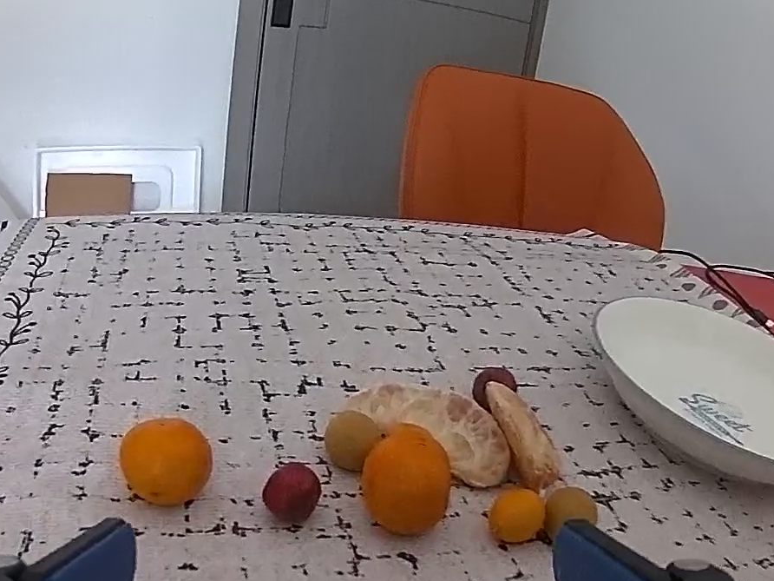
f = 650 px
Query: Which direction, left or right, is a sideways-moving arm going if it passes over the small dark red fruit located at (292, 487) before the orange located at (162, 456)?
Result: left
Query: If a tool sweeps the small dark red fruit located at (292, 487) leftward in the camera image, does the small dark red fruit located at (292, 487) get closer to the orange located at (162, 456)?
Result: yes
